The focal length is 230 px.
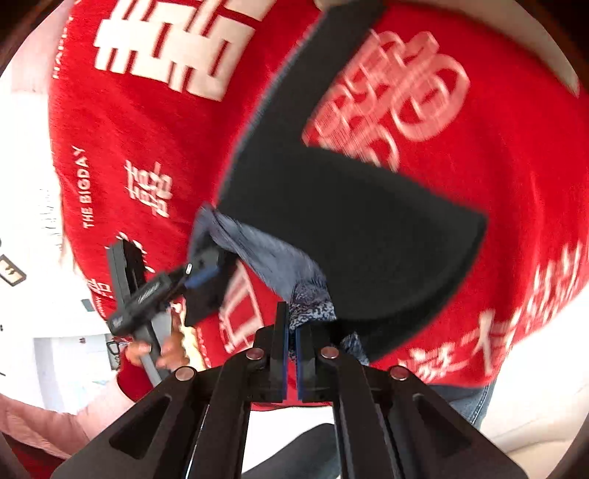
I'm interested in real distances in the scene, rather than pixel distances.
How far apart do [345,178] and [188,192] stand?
17.59 inches

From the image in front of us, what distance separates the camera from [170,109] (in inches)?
13.73

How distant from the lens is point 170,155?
1.405 feet

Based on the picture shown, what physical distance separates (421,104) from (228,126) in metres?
0.39

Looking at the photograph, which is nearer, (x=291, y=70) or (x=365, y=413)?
(x=365, y=413)

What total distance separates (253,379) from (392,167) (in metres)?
0.19

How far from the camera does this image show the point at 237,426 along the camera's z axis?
0.05 m

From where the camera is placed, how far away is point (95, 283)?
773 mm

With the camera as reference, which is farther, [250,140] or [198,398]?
[250,140]

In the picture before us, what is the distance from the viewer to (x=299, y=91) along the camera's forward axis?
0.25 metres

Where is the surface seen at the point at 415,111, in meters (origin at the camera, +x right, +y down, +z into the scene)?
(0.109, -0.121, 0.148)

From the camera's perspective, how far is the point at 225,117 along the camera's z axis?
0.40 meters

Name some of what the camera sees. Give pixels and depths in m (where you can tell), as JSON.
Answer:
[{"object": "grey patterned waistband", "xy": [272, 258]}, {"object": "red blanket", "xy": [147, 122], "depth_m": 0.356}]

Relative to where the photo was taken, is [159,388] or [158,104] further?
[158,104]

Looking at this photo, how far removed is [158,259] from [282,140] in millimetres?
642

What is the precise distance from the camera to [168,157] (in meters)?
0.43

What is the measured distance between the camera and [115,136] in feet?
1.19

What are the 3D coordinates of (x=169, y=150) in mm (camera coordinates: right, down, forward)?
(-266, -224, 417)
